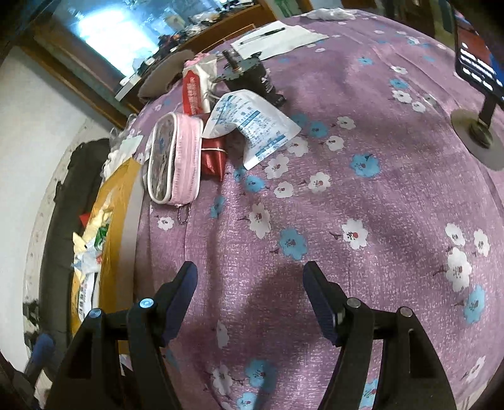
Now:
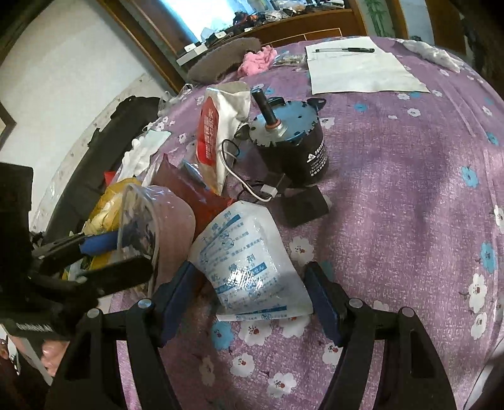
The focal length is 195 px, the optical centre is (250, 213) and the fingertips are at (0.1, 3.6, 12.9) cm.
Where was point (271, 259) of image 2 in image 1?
[261, 108]
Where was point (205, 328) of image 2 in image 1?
[240, 192]
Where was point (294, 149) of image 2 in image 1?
[253, 73]
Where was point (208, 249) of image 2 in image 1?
[222, 114]
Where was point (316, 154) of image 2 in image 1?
[265, 78]
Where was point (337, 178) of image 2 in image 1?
[283, 89]
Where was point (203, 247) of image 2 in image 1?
[219, 114]
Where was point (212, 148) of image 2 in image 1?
[196, 104]
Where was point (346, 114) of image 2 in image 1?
[275, 65]
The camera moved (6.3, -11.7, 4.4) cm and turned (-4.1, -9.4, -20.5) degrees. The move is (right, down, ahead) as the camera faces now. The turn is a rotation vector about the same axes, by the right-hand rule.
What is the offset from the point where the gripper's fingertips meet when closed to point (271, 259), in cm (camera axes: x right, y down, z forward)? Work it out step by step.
In image 1: (261, 108)
Lens distortion: too large to triangulate
Estimated depth ≈ 10.1 cm
Right of the camera = (x - centre x) * depth / focal length = (271 - 250) * 10.1 / 195 = 1.1 cm
Down from the camera = (y - centre y) * depth / focal length = (259 - 213) * 10.1 / 195 = 2.4 cm
Offset = (right, down, depth) - fingertips = (1.1, 2.4, 10.1) - (0.1, 3.6, 12.9) = (1.0, -1.2, -2.8) cm
Would closing now pinch that exact spot? no
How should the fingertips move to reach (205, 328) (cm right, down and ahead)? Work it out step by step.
In image 1: (240, 192)
Lens distortion: too large to triangulate
Estimated depth ≈ 12.9 cm
Right of the camera ≈ -3.4 cm
Down from the camera ≈ 8.9 cm
Offset = (right, down, depth) - fingertips = (-3.4, 8.9, 12.9) - (0.1, 3.6, 12.9) = (-3.5, 5.3, 0.0) cm
Would closing now pinch that exact spot? no
